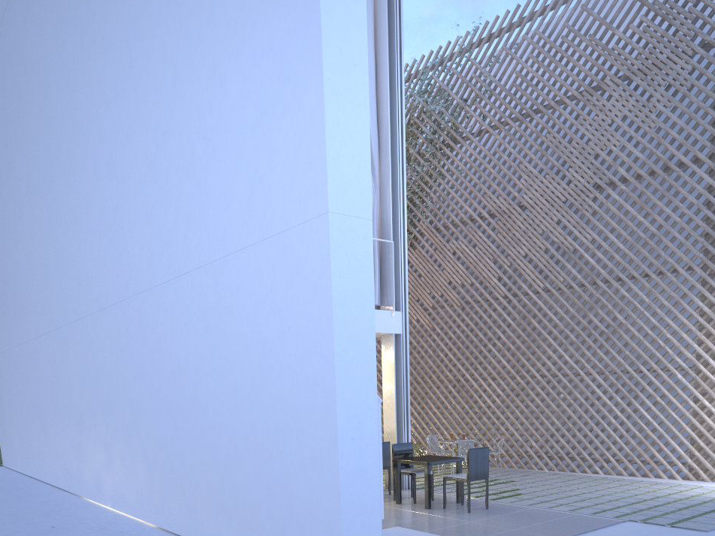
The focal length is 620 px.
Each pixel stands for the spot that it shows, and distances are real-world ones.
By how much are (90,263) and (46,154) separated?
1187 millimetres

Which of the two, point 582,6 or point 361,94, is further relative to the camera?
point 582,6

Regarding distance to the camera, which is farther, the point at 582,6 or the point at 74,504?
the point at 582,6

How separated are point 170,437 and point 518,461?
3.77 m

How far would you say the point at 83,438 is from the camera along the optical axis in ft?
15.8

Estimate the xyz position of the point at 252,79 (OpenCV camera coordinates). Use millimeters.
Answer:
(-393, -655, 2788)

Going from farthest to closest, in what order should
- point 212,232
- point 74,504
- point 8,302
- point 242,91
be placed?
point 8,302, point 74,504, point 212,232, point 242,91

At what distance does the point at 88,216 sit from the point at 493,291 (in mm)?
3694

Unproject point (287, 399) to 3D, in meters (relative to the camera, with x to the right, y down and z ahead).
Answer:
(-0.28, 0.49, 2.47)

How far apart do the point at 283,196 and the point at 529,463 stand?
4.32m

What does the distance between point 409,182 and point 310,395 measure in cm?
531

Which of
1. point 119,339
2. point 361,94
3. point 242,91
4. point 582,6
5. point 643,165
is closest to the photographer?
point 361,94

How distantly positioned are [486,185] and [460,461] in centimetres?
491

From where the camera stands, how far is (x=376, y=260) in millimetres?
5053

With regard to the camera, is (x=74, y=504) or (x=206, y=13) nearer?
(x=206, y=13)

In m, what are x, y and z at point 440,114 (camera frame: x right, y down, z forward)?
(0.86, -1.45, 7.41)

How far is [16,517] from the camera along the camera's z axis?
4105 millimetres

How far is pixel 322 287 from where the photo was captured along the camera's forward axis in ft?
7.63

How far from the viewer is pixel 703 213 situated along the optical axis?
624 centimetres

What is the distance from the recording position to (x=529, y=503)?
13.0ft

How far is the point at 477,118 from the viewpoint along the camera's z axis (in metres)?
6.90

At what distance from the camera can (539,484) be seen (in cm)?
479

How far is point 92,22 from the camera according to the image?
433 centimetres
